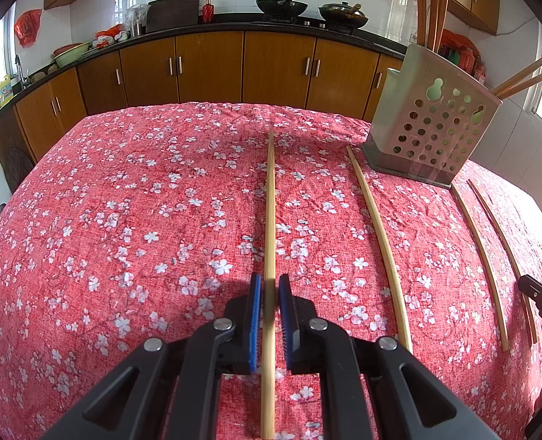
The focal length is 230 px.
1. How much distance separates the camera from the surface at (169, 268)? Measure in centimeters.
It's 13.2 cm away.
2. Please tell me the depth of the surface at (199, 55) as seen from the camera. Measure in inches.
Estimated at 38.1 in.
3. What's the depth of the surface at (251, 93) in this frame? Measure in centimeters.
I'd say 118.6 cm.
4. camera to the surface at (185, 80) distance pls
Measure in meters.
About 1.079 m from the camera.
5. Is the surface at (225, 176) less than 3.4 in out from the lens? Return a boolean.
False
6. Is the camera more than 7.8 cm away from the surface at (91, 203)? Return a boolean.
True
